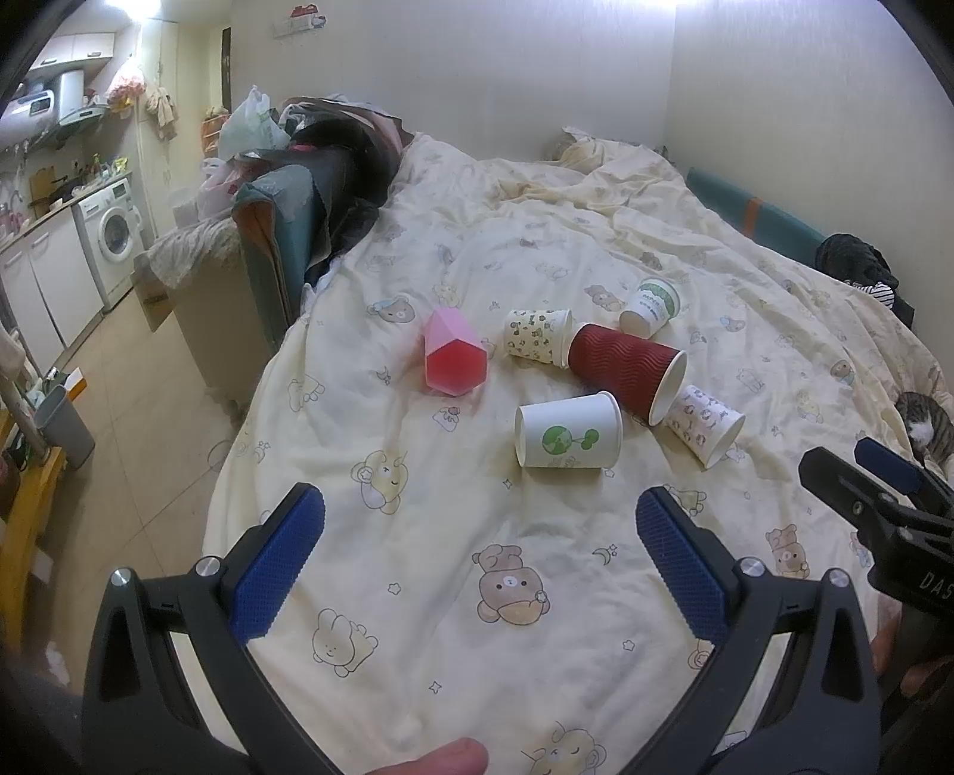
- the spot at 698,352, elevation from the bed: 0.018 m
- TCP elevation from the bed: 0.153 m
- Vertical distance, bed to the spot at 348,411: 0.024 m
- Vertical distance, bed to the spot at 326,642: 0.029 m
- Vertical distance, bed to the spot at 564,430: 0.050 m
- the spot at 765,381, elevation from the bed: 0.017 m
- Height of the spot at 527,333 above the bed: 0.037 m
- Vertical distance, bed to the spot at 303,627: 0.029 m
